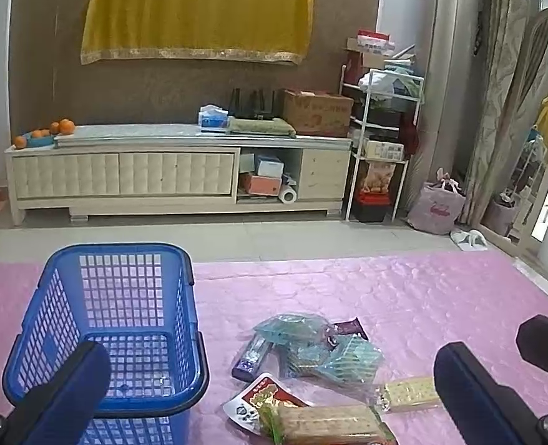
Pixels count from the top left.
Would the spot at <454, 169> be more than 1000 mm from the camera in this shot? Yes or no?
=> Yes.
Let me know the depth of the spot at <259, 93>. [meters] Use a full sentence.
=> From the lens, the spot at <259, 93> is about 1.923 m away.
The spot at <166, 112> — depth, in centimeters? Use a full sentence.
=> The range from the camera to the spot at <166, 112> is 184.7 cm.
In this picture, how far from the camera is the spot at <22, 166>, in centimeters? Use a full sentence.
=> The depth of the spot at <22, 166> is 142.2 cm.
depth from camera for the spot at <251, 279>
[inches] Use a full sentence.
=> The spot at <251, 279> appears at a camera distance of 25.1 in.
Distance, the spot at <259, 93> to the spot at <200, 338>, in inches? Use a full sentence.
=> The spot at <200, 338> lies at a distance from the spot at <259, 93> of about 70.0 in.
